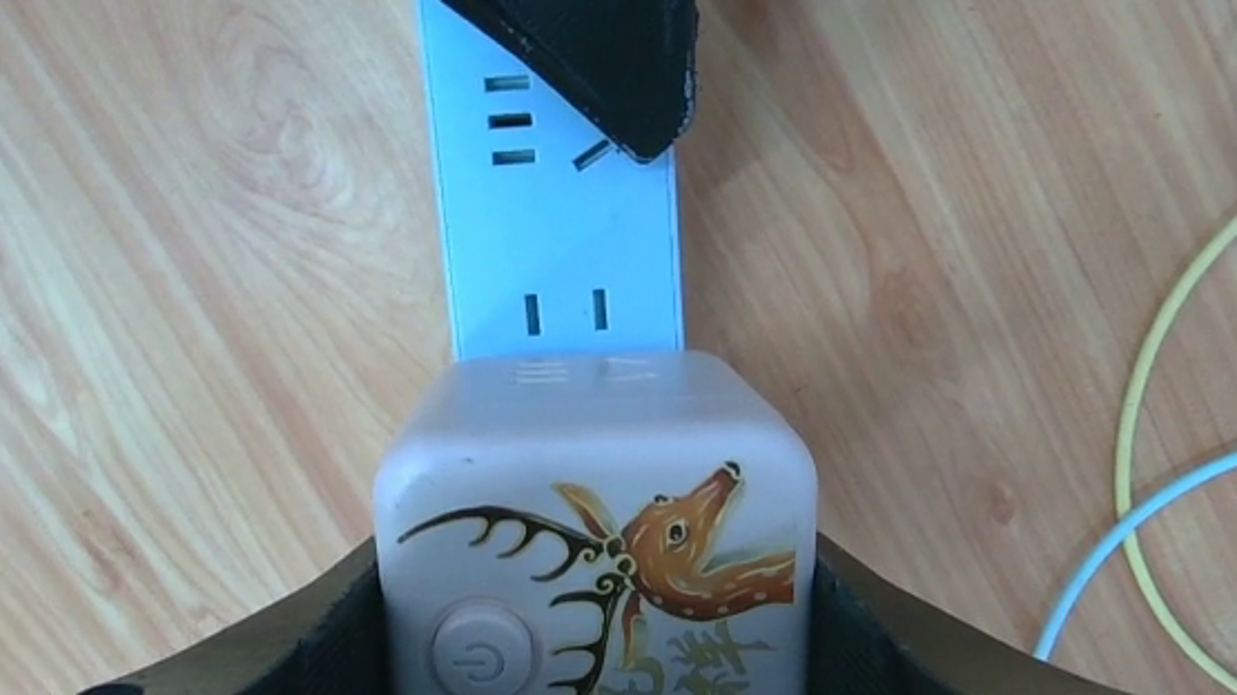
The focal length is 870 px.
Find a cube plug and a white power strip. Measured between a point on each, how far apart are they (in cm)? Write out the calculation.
Cube plug: pixel (593, 638), depth ~ 10.9 cm
White power strip: pixel (556, 228), depth ~ 15.6 cm
Gap in the image plane ~ 6.3 cm
Depth gap = 15.6 - 10.9 = 4.7 cm
Straight-line distance = sqrt(gap in the image plane**2 + depth gap**2) = sqrt(6.3**2 + 4.7**2) = 7.9 cm
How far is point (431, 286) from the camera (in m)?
0.194
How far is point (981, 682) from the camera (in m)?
0.078
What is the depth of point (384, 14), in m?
0.180
